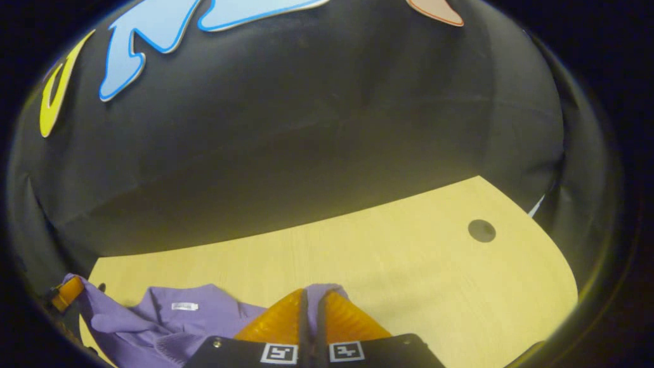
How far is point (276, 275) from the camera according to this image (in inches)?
9.39

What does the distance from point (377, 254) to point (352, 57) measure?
27.2 cm

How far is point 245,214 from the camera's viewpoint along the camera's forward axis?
28.3 cm

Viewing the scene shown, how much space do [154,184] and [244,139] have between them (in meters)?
0.167

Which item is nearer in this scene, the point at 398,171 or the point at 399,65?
the point at 399,65

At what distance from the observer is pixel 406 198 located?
1.077 feet

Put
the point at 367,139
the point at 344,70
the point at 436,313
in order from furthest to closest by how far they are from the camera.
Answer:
the point at 367,139, the point at 344,70, the point at 436,313

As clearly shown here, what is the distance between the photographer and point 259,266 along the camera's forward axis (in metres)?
0.257

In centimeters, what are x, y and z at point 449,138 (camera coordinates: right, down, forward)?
(19.5, -8.5, 27.6)

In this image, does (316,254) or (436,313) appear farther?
(316,254)

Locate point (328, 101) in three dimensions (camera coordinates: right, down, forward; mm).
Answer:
(4, -107, 214)

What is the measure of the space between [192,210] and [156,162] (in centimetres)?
10.2

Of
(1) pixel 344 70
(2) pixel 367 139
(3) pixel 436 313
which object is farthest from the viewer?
(2) pixel 367 139

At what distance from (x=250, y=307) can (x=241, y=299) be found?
0.018 m

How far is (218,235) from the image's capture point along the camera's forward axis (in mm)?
299

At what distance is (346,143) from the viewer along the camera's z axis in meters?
0.249

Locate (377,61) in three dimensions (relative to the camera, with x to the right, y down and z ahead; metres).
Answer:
(0.063, -0.165, 0.195)

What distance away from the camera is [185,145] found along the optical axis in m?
0.205

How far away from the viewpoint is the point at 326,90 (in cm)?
20.6

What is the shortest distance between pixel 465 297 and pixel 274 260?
0.259 meters

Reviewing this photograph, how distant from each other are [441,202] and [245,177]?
12.11 inches

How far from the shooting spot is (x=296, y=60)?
0.180 meters

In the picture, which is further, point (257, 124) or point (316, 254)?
point (316, 254)
